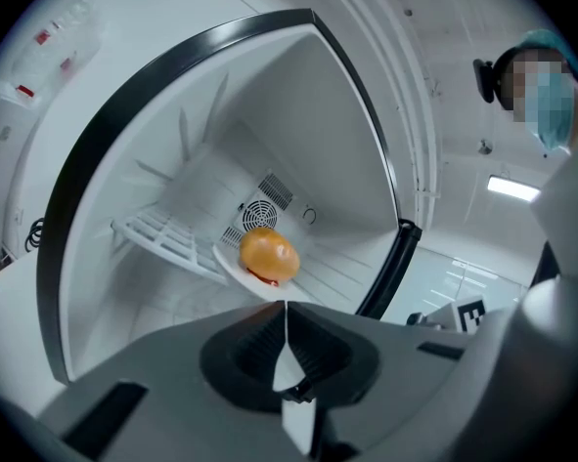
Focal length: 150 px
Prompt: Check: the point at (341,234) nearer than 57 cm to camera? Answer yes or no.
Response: yes

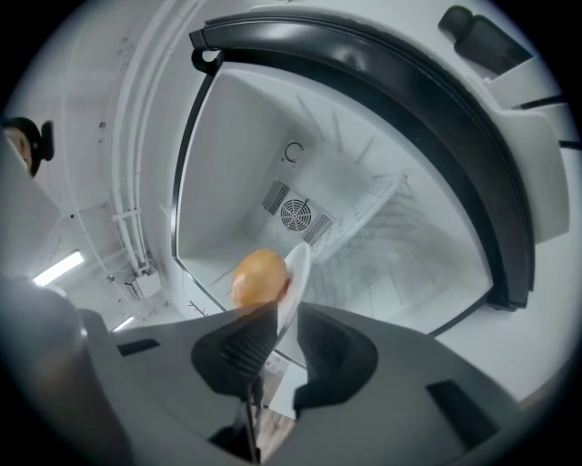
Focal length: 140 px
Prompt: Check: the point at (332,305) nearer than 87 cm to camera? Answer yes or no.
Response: yes

